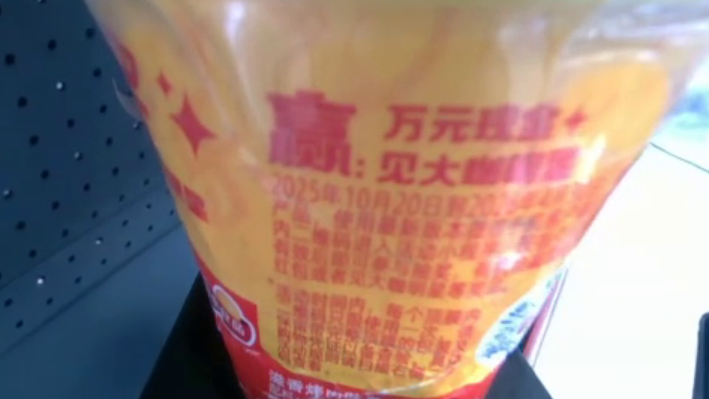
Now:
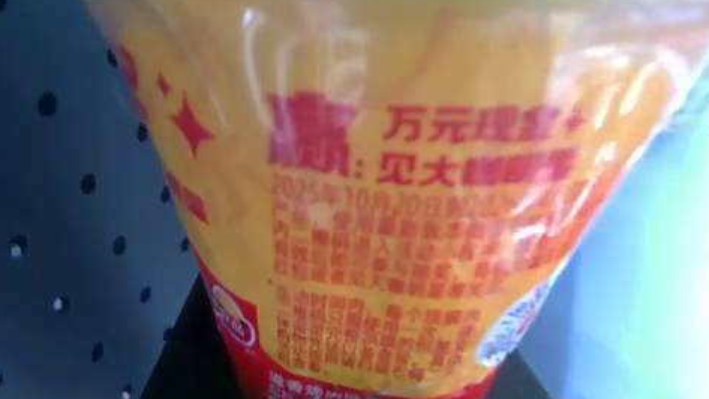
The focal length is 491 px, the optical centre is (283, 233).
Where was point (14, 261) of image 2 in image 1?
[58, 93]
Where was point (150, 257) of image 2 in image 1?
[117, 124]
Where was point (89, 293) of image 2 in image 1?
[83, 125]
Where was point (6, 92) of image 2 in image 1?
[76, 24]
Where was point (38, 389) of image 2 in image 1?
[50, 157]
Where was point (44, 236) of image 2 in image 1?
[73, 88]
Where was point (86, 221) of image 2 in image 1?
[91, 90]
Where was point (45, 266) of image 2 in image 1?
[69, 102]
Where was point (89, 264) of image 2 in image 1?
[87, 111]
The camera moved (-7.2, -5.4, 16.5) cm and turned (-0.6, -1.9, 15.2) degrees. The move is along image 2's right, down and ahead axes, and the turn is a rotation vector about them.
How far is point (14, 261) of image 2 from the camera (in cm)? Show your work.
Match in image 1: (58, 93)
Lens distortion: small
With the camera's turn undone = (58, 93) rotated by (0.6, 1.9, -15.2) degrees = (48, 151)
Disparity in y = 151 - 261 = -110 px
Pixels from centre = 151 - 233 = -82 px
Depth = (focal length * move down - pixels from centre * move ahead) / disparity = (491 * (-5.4) - (-82) * 16.5) / (-110) = (-2651.4 - (-1353)) / (-110) = -1298.4 / (-110) = 11.8 cm
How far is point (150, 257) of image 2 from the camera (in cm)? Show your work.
Match in image 1: (117, 124)
Lens distortion: small
With the camera's turn undone = (117, 124) rotated by (0.6, 1.9, -15.2) degrees = (111, 165)
Disparity in y = 165 - 257 = -92 px
Pixels from centre = 165 - 233 = -68 px
Depth = (focal length * move down - pixels from centre * move ahead) / disparity = (491 * (-5.4) - (-68) * 16.5) / (-92) = (-2651.4 - (-1122)) / (-92) = -1529.4 / (-92) = 16.6 cm
